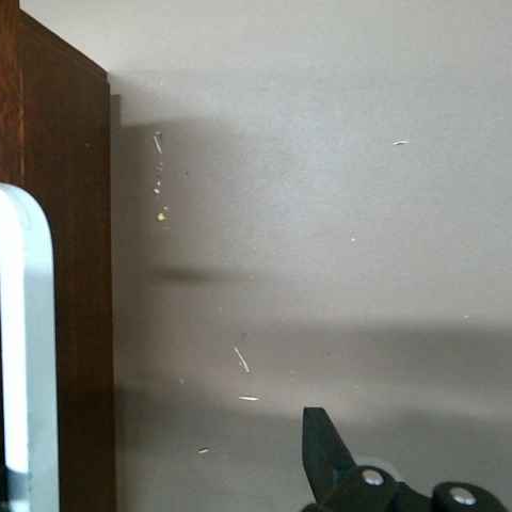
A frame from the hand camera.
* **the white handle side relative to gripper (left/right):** left
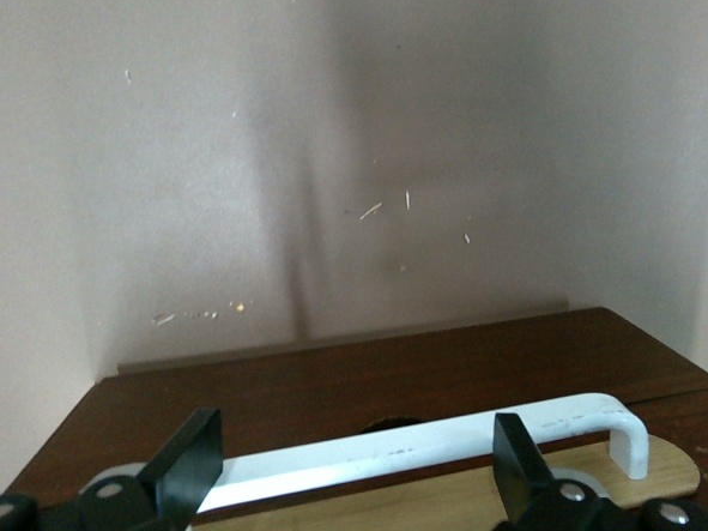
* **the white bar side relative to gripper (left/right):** left
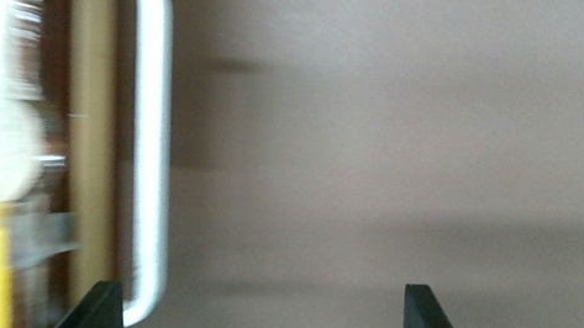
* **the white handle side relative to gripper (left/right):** left
